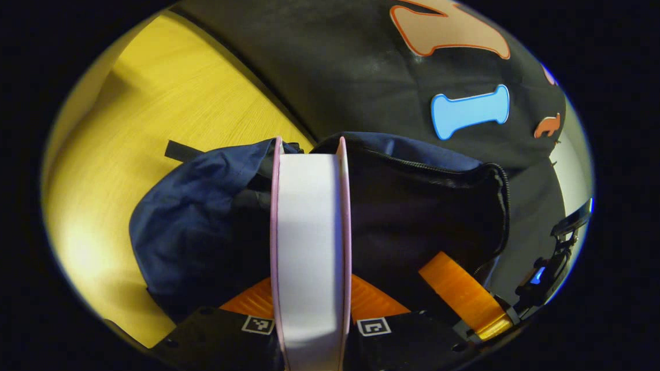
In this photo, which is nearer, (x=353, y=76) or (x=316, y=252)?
(x=316, y=252)

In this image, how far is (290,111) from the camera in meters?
0.426

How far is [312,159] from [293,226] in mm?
42

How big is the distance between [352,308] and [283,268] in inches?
1.82

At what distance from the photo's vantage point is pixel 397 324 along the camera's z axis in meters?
0.057

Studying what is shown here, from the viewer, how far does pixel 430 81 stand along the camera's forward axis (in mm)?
283

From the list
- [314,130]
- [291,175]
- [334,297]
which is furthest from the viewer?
[314,130]

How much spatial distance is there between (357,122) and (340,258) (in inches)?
13.78

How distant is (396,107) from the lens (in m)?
0.320

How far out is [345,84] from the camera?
1.065ft

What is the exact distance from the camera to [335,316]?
72 millimetres

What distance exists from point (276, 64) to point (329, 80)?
0.383ft

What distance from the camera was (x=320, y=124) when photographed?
436 mm

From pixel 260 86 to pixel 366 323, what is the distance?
1.560ft

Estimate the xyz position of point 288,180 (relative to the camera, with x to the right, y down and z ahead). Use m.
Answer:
(-0.022, -0.003, 0.095)

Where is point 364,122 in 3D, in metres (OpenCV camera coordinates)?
(0.074, -0.149, 0.359)

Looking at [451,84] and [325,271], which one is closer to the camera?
[325,271]

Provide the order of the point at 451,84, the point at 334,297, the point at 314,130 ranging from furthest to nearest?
1. the point at 314,130
2. the point at 451,84
3. the point at 334,297

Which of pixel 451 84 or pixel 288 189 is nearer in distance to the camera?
pixel 288 189

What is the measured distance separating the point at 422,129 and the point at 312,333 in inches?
15.67

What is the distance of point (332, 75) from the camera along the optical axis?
31.0 centimetres

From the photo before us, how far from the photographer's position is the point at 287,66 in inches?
11.62

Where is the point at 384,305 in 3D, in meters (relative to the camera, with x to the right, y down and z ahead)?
(0.031, 0.074, 0.078)
